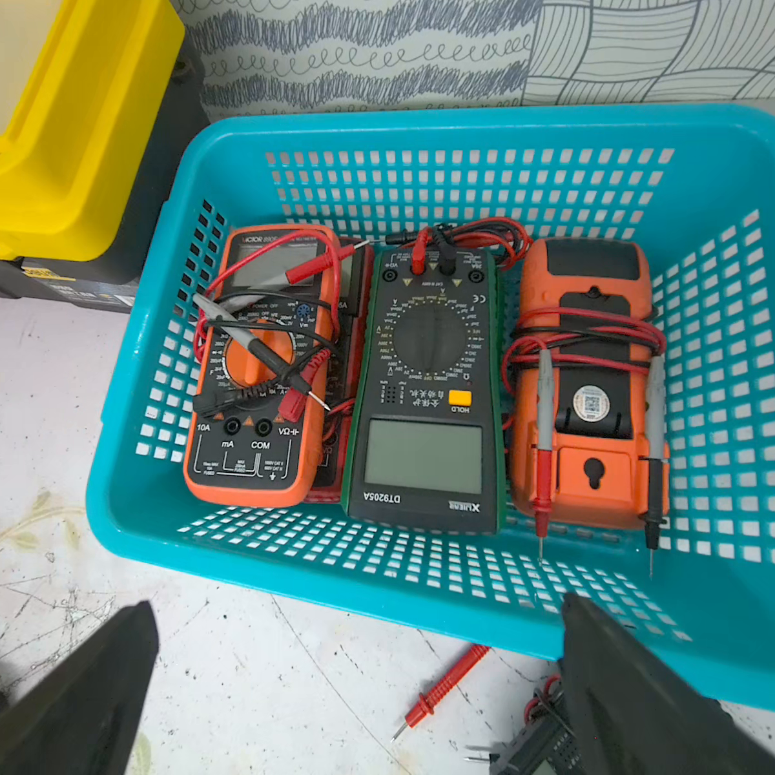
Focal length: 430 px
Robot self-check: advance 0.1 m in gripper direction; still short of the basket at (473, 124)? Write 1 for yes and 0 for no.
1

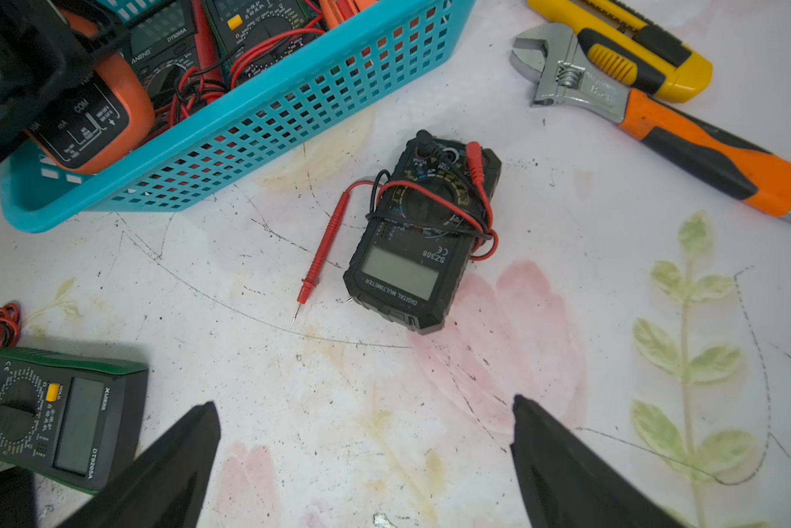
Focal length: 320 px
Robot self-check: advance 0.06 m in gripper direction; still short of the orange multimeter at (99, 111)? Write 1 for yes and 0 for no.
1

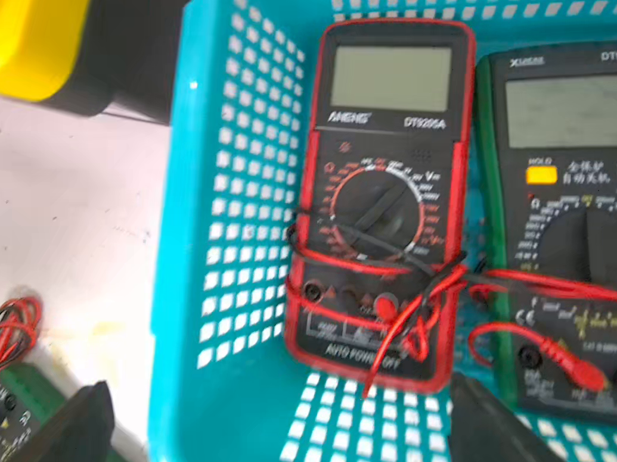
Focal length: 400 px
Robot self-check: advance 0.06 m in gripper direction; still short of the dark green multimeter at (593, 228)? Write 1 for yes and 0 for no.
1

